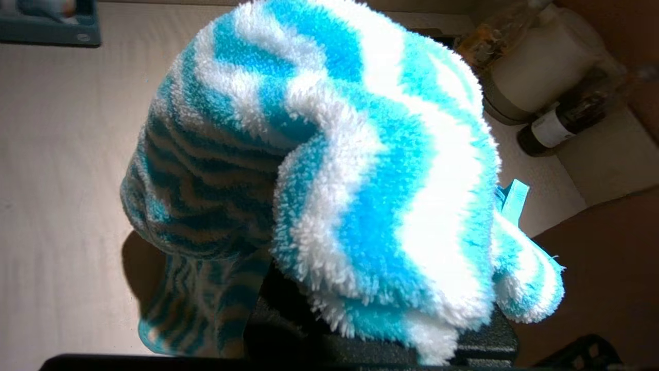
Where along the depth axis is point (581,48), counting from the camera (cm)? 54.2cm.
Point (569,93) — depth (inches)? 23.8in.
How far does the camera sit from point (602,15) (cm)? 61.1cm.
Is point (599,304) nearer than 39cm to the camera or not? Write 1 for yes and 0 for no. 0
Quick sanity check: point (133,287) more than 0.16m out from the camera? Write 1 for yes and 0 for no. 1
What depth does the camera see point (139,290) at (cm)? 33.6cm.
